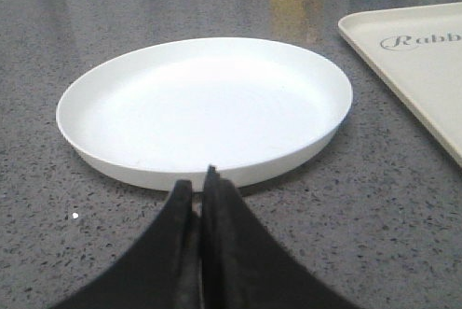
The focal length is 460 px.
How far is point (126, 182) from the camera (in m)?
0.243
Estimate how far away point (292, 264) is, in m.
0.078
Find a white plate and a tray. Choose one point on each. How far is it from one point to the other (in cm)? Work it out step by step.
White plate: at (249, 107), depth ≈ 30.7 cm
Tray: at (438, 54), depth ≈ 35.3 cm
Difference in the image plane ≈ 15.5 cm
Depth difference = 35.3 - 30.7 = 4.6 cm
Total distance = √(difference in the image plane² + depth difference²) = √(15.5² + 4.6²) = 16.2 cm
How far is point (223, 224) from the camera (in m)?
0.092
